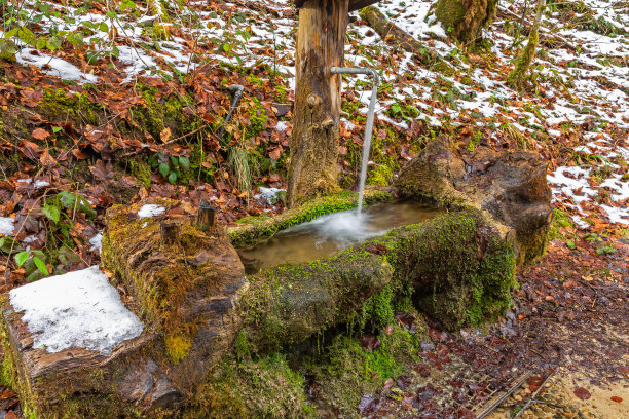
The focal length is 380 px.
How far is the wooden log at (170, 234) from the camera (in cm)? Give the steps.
Endpoints: (170, 220), (170, 245)
True span ≈ 13.6 cm
Span in the image = 245 − 220 = 25 px
Distance = focal length × true span / span in the image = 380 × 13.6 / 25 = 206.7 cm
